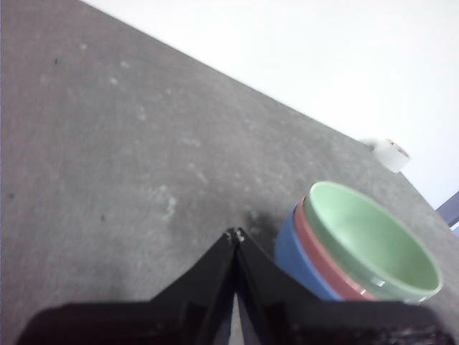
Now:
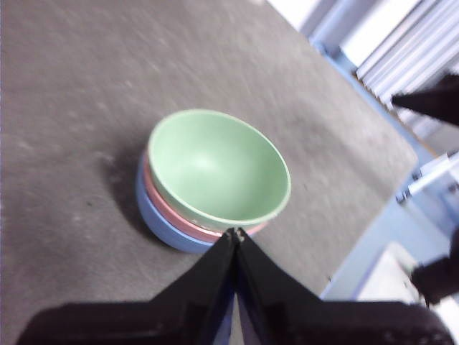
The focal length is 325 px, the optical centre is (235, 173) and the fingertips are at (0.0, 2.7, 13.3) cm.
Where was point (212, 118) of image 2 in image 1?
[356, 199]
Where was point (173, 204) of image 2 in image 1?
[323, 240]
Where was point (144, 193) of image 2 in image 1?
[292, 230]
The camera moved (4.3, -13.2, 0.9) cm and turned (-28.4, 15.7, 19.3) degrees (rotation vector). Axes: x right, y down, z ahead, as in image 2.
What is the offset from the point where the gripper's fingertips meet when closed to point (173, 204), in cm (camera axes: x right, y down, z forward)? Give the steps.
Match in image 1: (323, 240)
Lens distortion: small
Corrected for the turn = (323, 240) rotated by (28.4, -15.7, -19.3) degrees = (223, 59)
Parallax in y = 59 − 204 = -145 px
Pixels from centre = 59 − 173 = -114 px
Depth = (focal length × move down − pixels from centre × move ahead) / parallax = (325 × (-13.2) − (-114) × 0.9) / (-145) = (-4290 − (-102.6)) / (-145) = -4187.4 / (-145) = 28.9 cm
Right of the camera = (x − centre x) × depth / focal length = (173 − 235) × 28.9 / 325 = -5.5 cm
Down from the camera = (y − centre y) × depth / focal length = (204 − 173) × 28.9 / 325 = 2.8 cm
From the fingertips = (right, down, depth) − fingertips = (-5.5, 2.8, 28.9) − (0.0, 2.7, 13.3) = (-5.5, 0.1, 15.6) cm
Is that point where the fingertips would close? no
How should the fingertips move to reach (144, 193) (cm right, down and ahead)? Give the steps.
Match in image 1: (292, 230)
Lens distortion: small
Corrected for the turn = (292, 230) rotated by (28.4, -15.7, -19.3) degrees = (190, 59)
Parallax in y = 59 − 193 = -134 px
Pixels from centre = 59 − 173 = -114 px
Depth = (focal length × move down − pixels from centre × move ahead) / parallax = (325 × (-13.2) − (-114) × 0.9) / (-134) = (-4290 − (-102.6)) / (-134) = -4187.4 / (-134) = 31.2 cm
Right of the camera = (x − centre x) × depth / focal length = (144 − 235) × 31.2 / 325 = -8.7 cm
Down from the camera = (y − centre y) × depth / focal length = (193 − 173) × 31.2 / 325 = 1.9 cm
From the fingertips = (right, down, depth) − fingertips = (-8.7, 1.9, 31.2) − (0.0, 2.7, 13.3) = (-8.7, -0.8, 17.9) cm
Is that point where the fingertips would close? no
